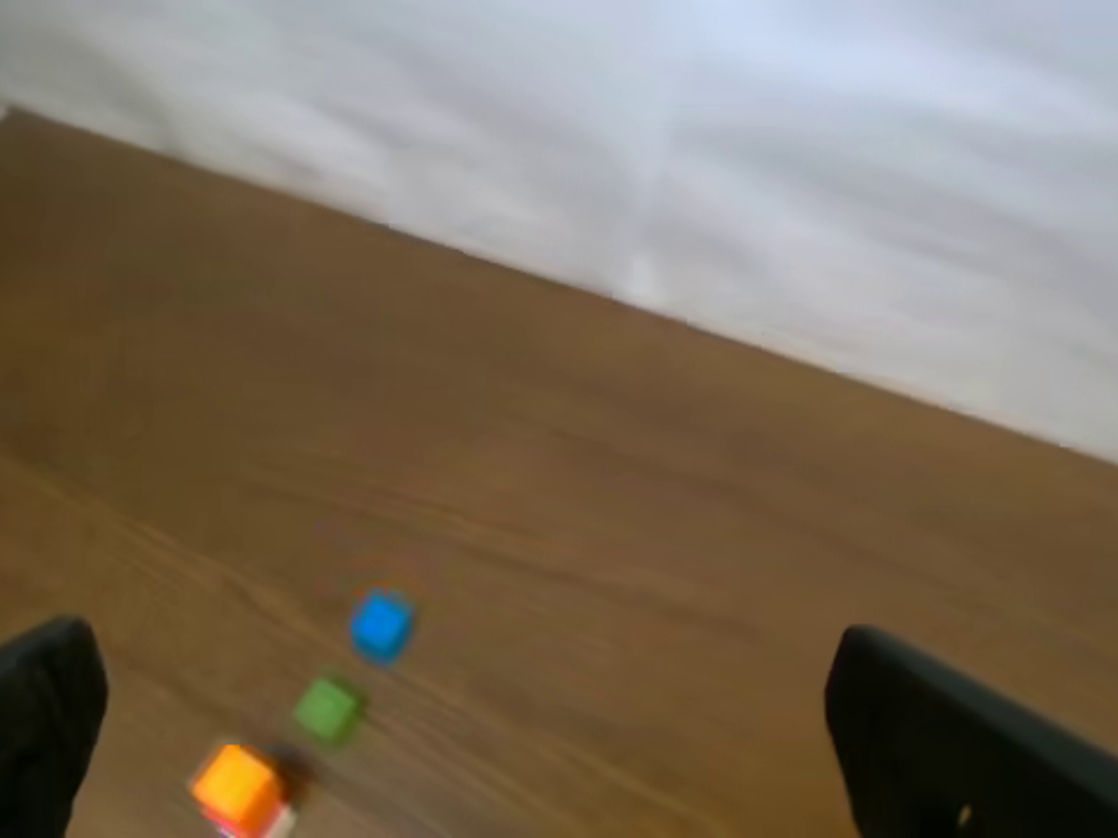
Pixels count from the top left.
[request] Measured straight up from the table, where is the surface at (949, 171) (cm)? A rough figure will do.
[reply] Its height is 18cm.
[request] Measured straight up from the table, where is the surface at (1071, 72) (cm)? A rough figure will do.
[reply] Its height is 25cm.
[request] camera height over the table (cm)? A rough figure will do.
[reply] The camera is at 44cm.
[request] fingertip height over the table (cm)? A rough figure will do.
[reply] The drop is 35cm.
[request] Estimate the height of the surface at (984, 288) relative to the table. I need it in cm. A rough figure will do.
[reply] Its height is 11cm.
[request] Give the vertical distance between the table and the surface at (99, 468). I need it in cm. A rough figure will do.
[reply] It's 0cm up.
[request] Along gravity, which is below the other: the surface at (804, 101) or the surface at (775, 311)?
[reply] It's the surface at (775, 311).
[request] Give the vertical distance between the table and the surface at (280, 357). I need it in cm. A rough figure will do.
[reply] Its height is 0cm.
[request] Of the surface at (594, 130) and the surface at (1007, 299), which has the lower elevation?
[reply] It's the surface at (1007, 299).
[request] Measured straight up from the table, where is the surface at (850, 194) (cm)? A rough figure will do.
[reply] Its height is 15cm.
